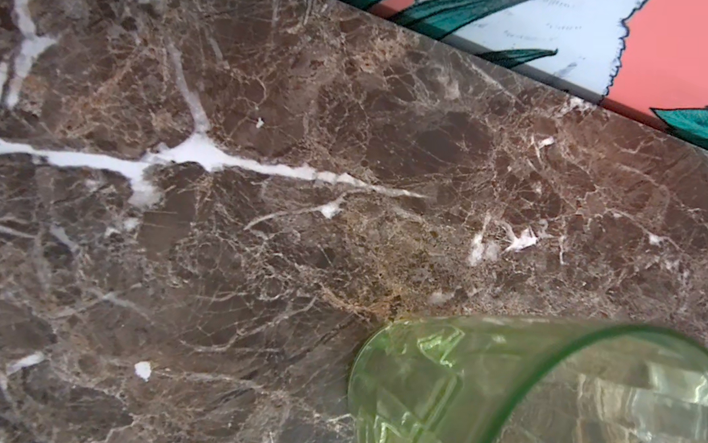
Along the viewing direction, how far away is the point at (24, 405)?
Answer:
18.5 centimetres, roughly.
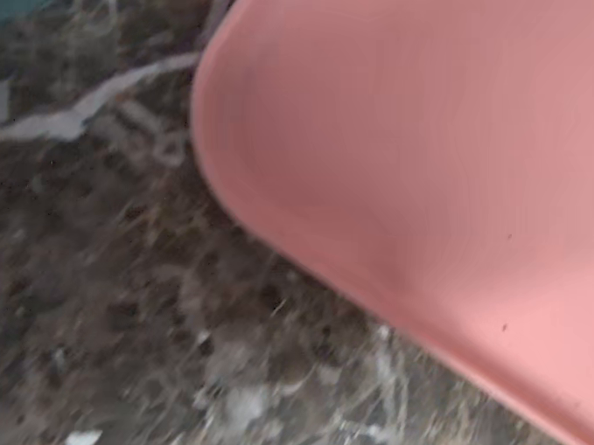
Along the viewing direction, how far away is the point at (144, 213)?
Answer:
17.1 centimetres, roughly.
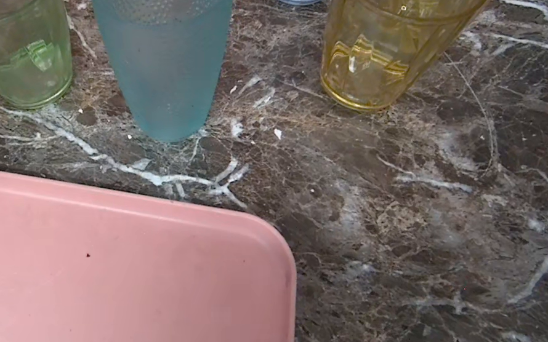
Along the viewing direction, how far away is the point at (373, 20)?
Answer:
26.1 centimetres, roughly.
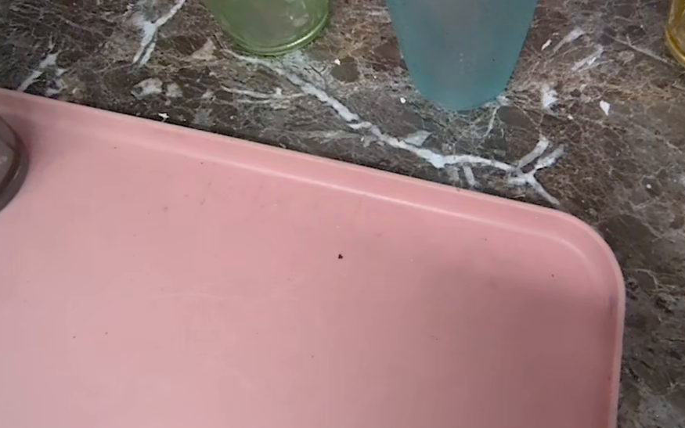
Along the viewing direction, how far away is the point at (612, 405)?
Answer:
19.6 centimetres, roughly.
